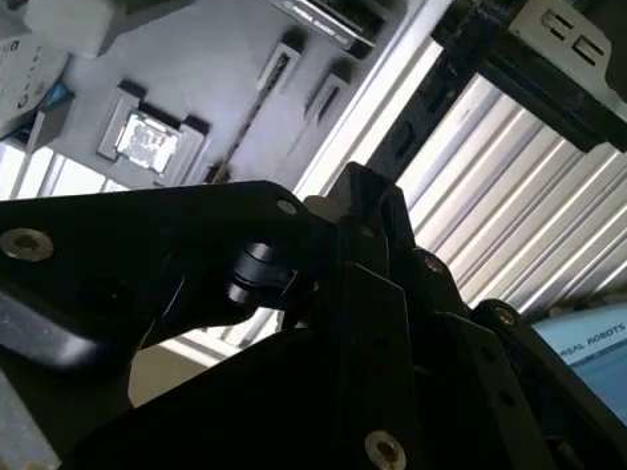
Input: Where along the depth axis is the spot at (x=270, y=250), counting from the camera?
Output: 10.3 cm.
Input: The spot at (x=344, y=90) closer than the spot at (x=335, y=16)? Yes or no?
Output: No.
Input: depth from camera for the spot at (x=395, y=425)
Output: 6.7 cm.
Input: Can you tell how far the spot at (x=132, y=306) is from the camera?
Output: 7.2 cm.
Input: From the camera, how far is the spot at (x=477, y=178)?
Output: 37.8 cm.
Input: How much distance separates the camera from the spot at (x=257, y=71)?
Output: 34.1 cm.
